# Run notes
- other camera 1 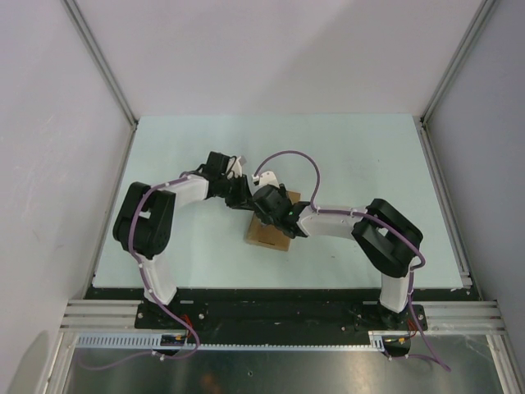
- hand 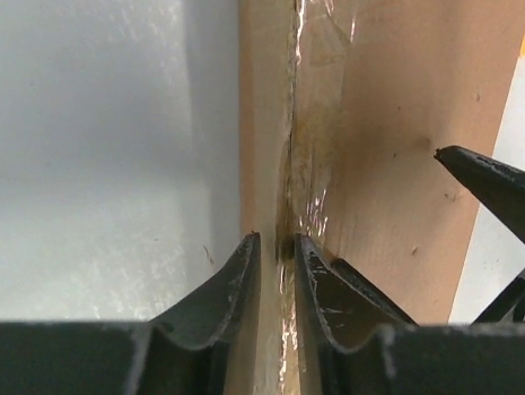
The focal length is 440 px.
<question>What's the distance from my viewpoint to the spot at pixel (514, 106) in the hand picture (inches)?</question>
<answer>Its depth is about 11.2 inches.</answer>
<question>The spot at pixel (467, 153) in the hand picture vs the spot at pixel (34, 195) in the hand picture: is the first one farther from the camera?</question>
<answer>Yes</answer>
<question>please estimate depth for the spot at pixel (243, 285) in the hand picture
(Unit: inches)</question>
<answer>Somewhere near 3.9 inches.</answer>
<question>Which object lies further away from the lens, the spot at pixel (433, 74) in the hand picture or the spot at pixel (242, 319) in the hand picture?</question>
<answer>The spot at pixel (433, 74) in the hand picture, by depth.</answer>
